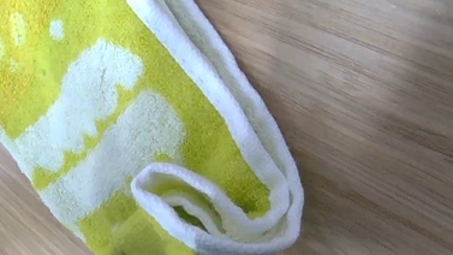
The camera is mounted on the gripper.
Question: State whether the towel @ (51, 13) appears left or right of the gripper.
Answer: For the towel @ (51, 13), it's left.

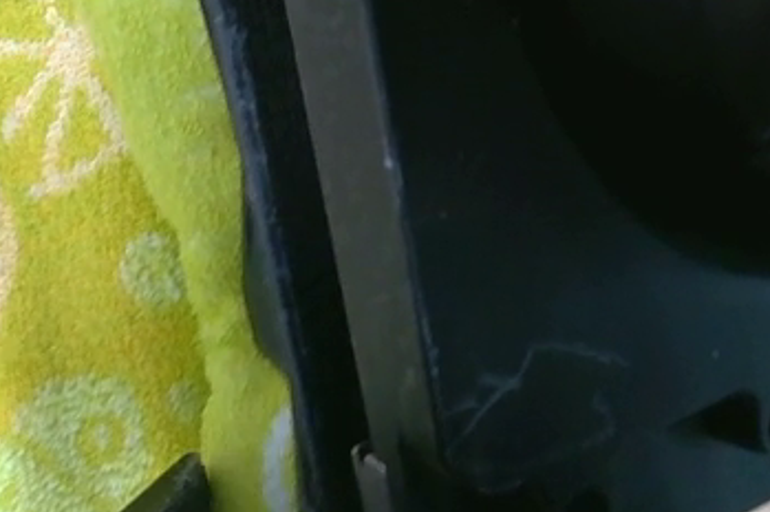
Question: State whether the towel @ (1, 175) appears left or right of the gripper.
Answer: For the towel @ (1, 175), it's left.

